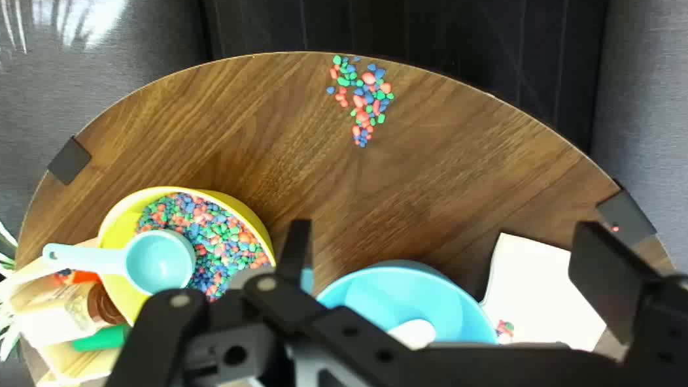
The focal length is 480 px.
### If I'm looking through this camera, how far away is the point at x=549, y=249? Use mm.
About 428 mm from the camera.

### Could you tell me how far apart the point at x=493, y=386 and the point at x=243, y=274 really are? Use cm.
My estimate is 39 cm.

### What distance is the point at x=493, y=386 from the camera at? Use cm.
The point at x=493, y=386 sits about 8 cm away.

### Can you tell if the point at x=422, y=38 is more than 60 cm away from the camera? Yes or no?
Yes.

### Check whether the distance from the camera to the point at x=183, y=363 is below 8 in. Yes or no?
Yes.

